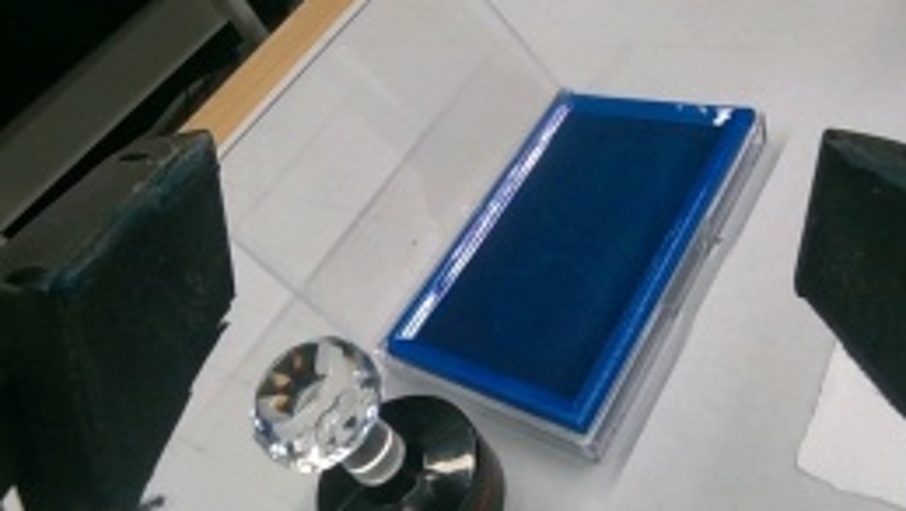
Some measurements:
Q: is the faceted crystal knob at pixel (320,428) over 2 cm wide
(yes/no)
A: yes
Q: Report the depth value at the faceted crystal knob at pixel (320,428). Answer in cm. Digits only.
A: 18.2
